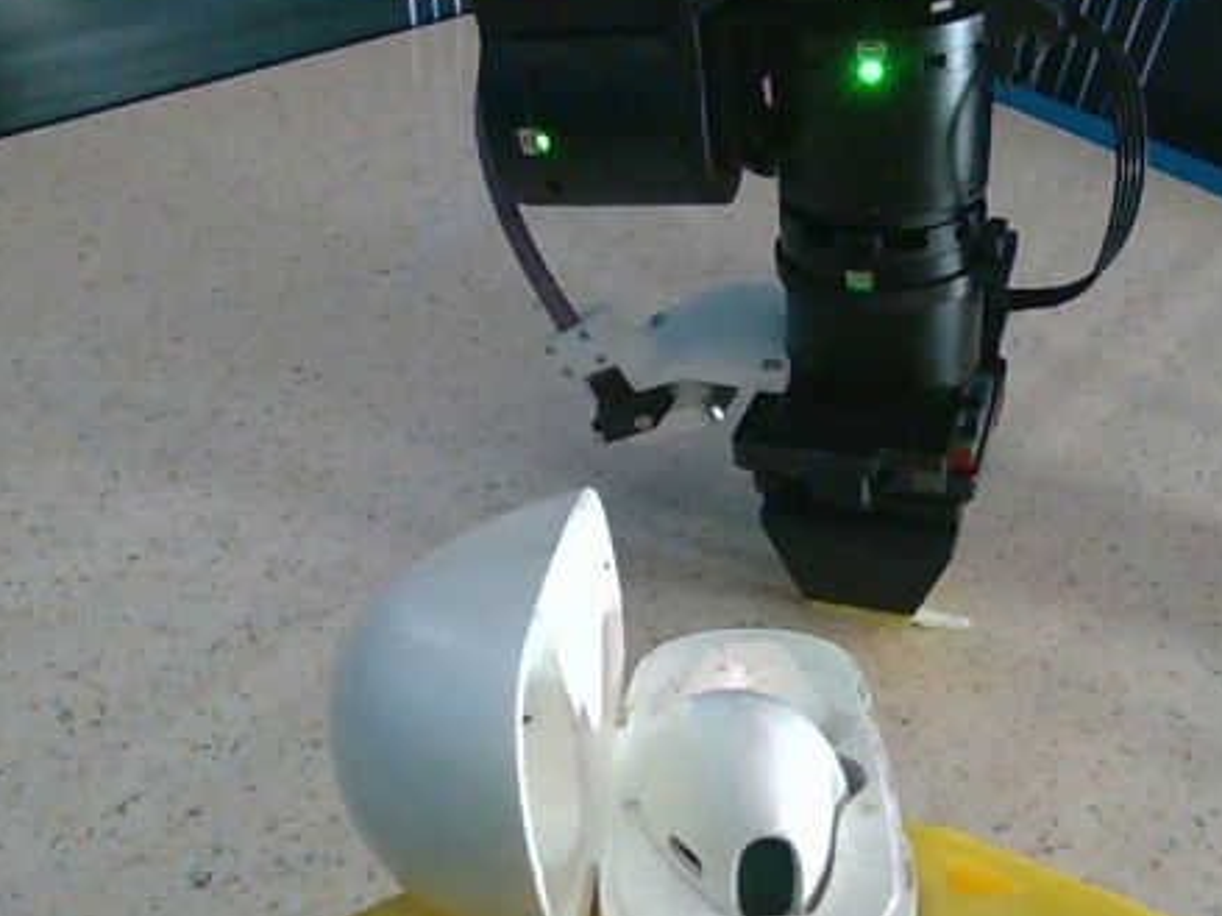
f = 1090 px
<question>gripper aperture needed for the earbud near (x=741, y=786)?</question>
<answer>14 mm</answer>
